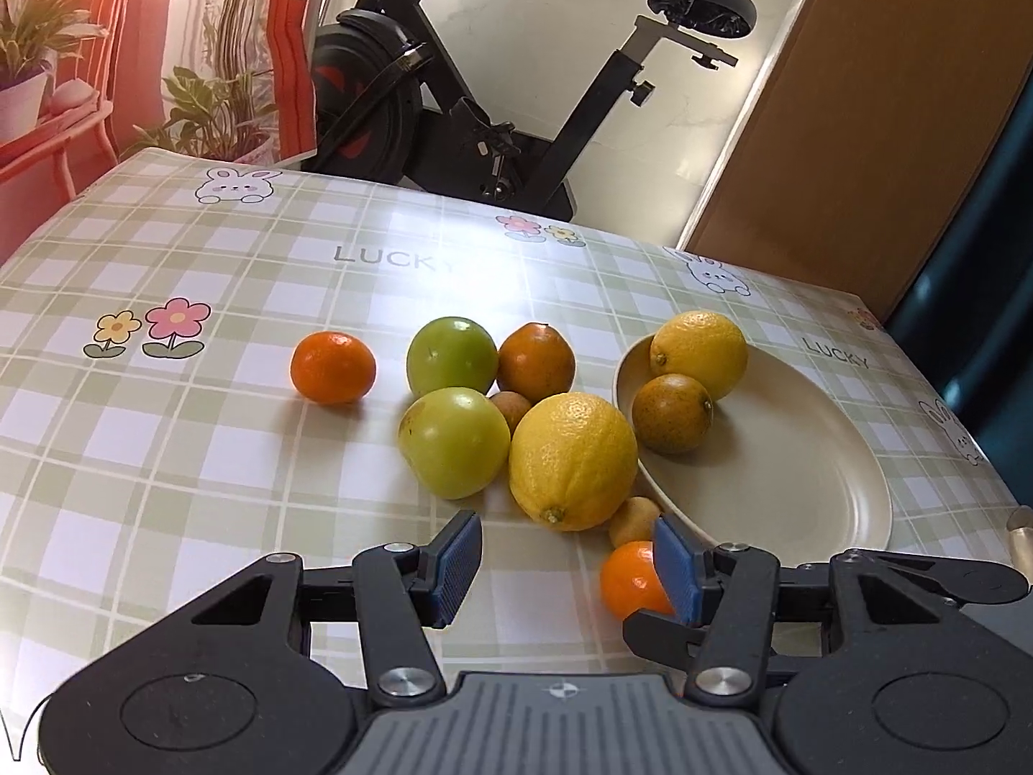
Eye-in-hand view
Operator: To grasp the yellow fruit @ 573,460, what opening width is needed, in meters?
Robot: 0.054 m
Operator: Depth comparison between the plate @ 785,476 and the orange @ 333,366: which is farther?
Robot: the plate
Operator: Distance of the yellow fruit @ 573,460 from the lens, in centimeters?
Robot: 20.7 cm
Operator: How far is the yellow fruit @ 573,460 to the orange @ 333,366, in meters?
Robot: 0.117 m
